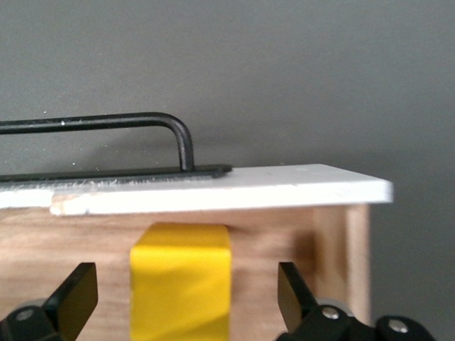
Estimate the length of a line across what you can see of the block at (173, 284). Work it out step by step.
Actual size: about 5.0 cm
Endpoints: (131, 284), (230, 284)
Size in pixels = 230 - 131 = 99 px
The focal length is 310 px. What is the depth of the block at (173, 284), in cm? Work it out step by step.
Distance from the camera = focal length * actual size / size in pixels = 310 * 5.0 / 99 = 15.7 cm
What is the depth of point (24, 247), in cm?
21.7
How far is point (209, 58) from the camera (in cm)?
30.1
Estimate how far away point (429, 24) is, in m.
0.295
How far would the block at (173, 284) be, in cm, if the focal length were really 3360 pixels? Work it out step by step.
Distance from the camera = focal length * actual size / size in pixels = 3360 * 5.0 / 99 = 169.7 cm
